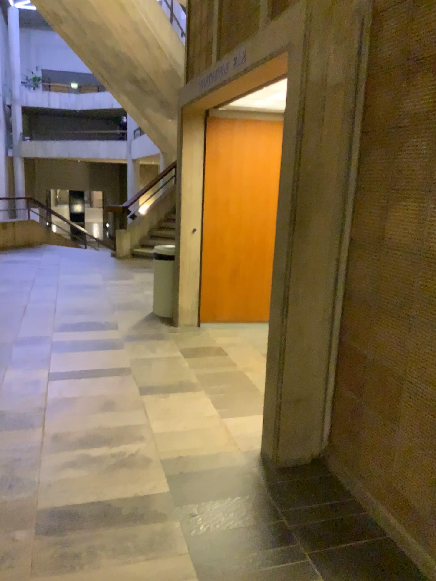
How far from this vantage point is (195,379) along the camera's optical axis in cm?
355

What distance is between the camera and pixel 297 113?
216 cm

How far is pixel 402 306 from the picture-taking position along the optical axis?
2.03 metres

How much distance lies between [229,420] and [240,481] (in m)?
0.62

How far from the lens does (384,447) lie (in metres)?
2.16

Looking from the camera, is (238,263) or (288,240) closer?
(288,240)

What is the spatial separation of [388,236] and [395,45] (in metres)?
0.80

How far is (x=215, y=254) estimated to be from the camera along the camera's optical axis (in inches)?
187

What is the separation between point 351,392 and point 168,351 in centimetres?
196

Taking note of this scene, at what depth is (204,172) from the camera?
456 centimetres

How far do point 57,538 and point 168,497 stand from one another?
506 mm

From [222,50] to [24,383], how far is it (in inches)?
117

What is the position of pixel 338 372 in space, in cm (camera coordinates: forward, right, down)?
(253, 63, 46)

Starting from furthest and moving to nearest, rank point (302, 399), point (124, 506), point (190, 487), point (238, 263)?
point (238, 263), point (302, 399), point (190, 487), point (124, 506)

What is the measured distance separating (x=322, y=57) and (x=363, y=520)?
206 centimetres

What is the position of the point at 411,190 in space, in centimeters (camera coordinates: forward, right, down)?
(196, 78, -38)

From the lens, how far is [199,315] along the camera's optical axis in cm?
482

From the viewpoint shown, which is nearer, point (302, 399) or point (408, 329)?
point (408, 329)

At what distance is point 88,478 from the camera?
7.60 feet

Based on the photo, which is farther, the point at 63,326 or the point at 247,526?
the point at 63,326

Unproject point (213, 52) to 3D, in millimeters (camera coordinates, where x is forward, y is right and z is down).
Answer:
(4012, -30, -1921)

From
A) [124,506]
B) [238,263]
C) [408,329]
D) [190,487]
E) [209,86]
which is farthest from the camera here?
[238,263]

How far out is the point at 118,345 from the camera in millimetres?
4109
